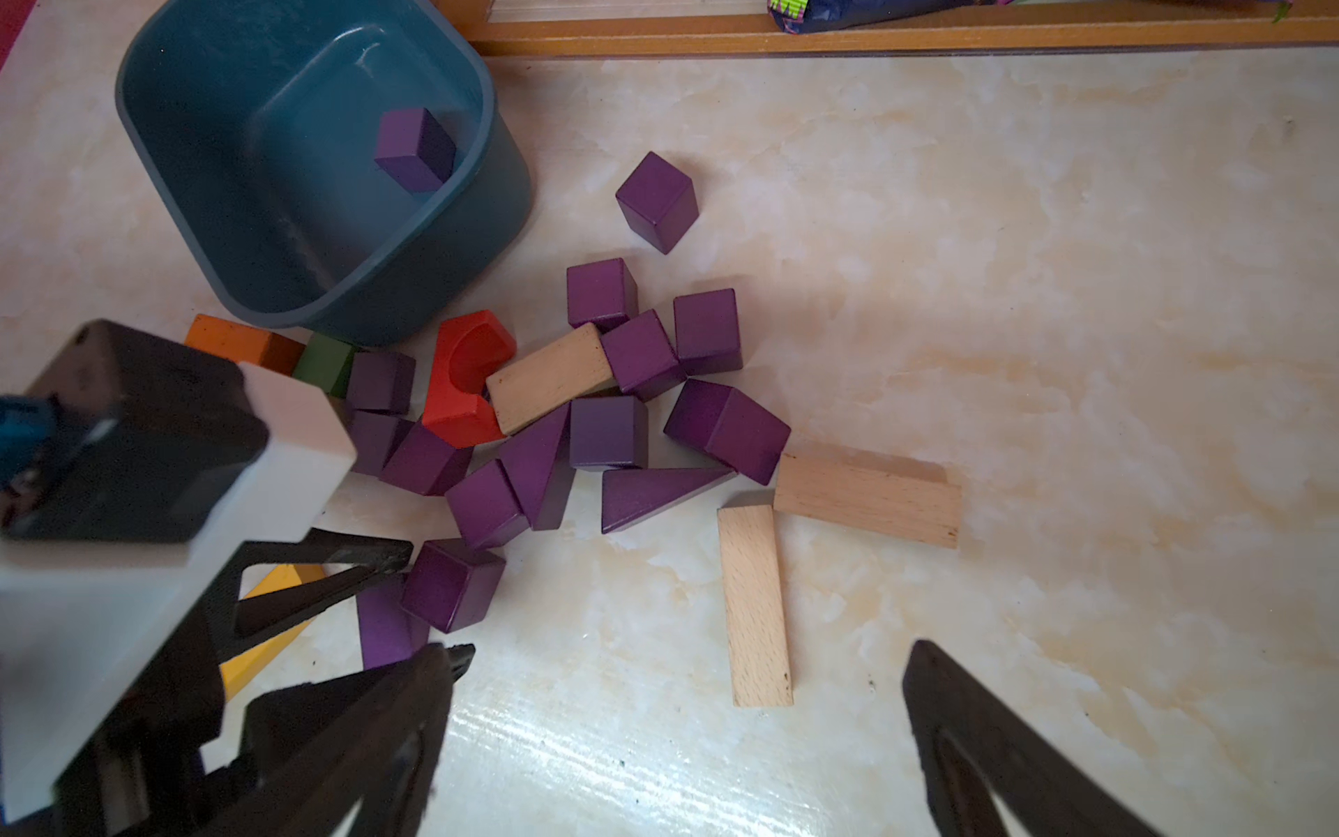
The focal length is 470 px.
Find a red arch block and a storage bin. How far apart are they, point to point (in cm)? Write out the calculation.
Red arch block: at (468, 377), depth ≈ 24.2 cm
Storage bin: at (182, 182), depth ≈ 25.5 cm
Offset in the image plane ≈ 19.1 cm
Depth offset = 25.5 - 24.2 = 1.3 cm
Distance = sqrt(offset in the image plane^2 + depth offset^2) = sqrt(19.1^2 + 1.3^2) = 19.1 cm
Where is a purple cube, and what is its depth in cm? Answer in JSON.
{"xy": [452, 583], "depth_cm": 21.1}
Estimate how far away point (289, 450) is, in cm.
9.8
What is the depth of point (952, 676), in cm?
8.6
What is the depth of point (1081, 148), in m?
0.232
